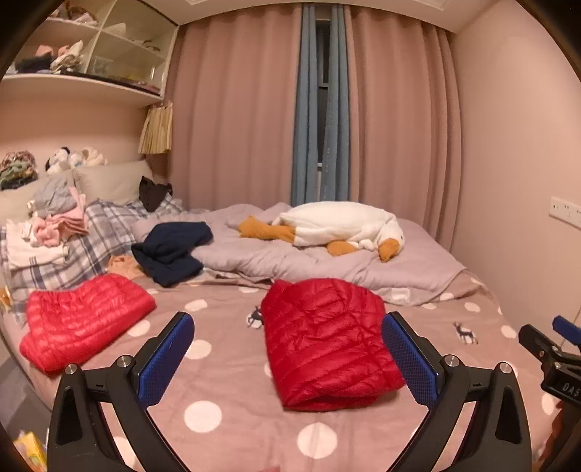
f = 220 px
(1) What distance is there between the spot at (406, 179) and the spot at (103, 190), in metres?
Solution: 2.00 m
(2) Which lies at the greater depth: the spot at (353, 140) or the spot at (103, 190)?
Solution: The spot at (353, 140), it's more distant.
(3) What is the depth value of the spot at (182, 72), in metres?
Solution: Estimated at 1.31 m.
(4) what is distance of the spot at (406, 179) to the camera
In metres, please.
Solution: 1.39 m, roughly.
